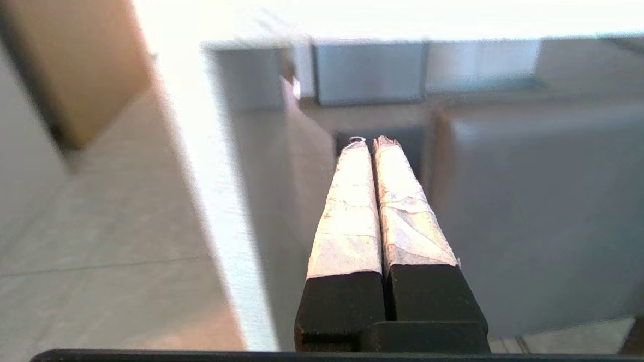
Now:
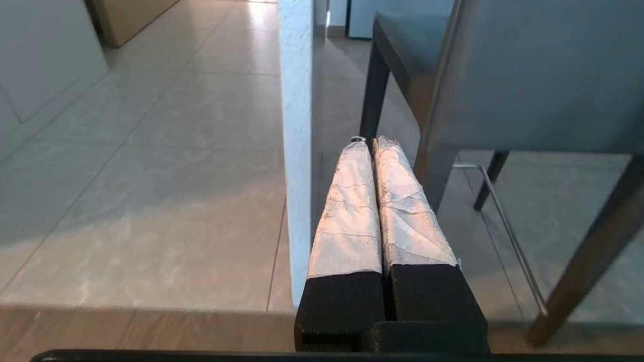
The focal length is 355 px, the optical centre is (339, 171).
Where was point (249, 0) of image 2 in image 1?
hidden
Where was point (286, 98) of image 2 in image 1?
[237, 299]
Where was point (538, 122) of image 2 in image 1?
[540, 315]
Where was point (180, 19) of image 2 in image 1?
[149, 106]
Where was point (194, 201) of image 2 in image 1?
[166, 332]
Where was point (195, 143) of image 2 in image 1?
[165, 255]
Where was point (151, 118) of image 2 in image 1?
[117, 229]
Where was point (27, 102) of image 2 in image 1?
out of view
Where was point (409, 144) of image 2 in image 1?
hidden
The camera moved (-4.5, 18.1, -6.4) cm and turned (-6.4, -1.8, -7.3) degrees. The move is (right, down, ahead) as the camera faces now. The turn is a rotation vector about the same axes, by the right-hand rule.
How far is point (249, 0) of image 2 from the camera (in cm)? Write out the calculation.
Match in image 1: hidden, so can't triangulate
Depth by eye ~ 267.2 cm
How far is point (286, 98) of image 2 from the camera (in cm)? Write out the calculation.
Match in image 1: (237, 299)
Lens distortion: small
Corrected for the turn = (237, 299) rotated by (6.4, 1.8, 7.3) degrees = (240, 242)
Shift in y = 242 - 98 = 144 px
Pixels from centre = 242 - 171 = 71 px
Depth = (focal length * move down - pixels from centre * move ahead) / shift = (355 * 18.1 - 71 * (-6.4)) / 144 = (6425.5 - (-454.4)) / 144 = 6879.9 / 144 = 47.8 cm
